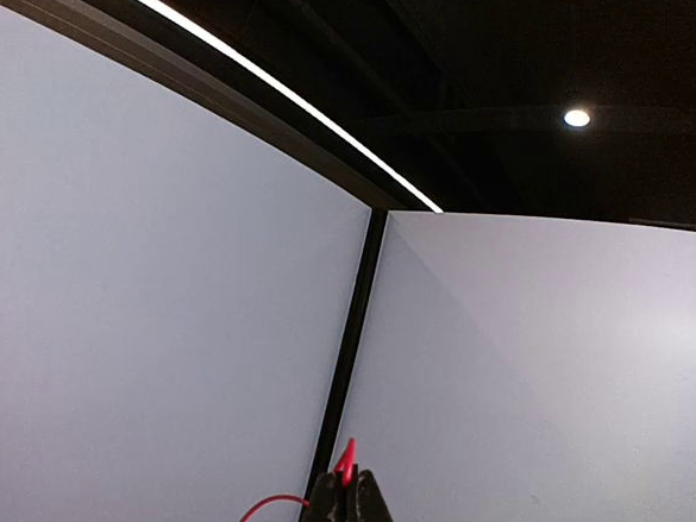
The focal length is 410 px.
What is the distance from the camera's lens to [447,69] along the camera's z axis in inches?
96.73

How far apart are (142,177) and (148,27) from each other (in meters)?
2.075

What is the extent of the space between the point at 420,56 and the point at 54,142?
107.84 inches

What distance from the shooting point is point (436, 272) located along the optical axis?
885mm

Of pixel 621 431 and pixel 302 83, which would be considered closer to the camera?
pixel 621 431

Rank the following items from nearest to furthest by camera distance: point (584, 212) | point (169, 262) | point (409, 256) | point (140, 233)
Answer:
1. point (140, 233)
2. point (169, 262)
3. point (409, 256)
4. point (584, 212)

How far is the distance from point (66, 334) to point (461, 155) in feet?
11.087

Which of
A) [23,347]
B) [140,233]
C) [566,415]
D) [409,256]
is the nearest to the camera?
[23,347]

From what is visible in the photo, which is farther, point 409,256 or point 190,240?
point 409,256

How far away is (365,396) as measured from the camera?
91.4cm

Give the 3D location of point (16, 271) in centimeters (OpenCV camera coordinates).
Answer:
(-42.7, 1.1, 40.5)

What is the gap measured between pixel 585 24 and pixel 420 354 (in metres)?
2.023

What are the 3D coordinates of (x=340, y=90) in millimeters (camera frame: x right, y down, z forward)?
(-48, -1258, 2848)

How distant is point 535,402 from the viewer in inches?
26.83

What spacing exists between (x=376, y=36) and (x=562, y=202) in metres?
2.446

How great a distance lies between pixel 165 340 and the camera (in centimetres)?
59.9

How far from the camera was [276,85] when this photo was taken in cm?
224.6

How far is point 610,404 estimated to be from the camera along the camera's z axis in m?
0.595

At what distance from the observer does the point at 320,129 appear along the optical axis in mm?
2985

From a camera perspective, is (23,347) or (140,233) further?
(140,233)

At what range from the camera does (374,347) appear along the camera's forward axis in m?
0.933

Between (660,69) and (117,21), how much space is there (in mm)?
3111

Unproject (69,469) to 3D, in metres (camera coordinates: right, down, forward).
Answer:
(-0.420, 0.313, 0.460)
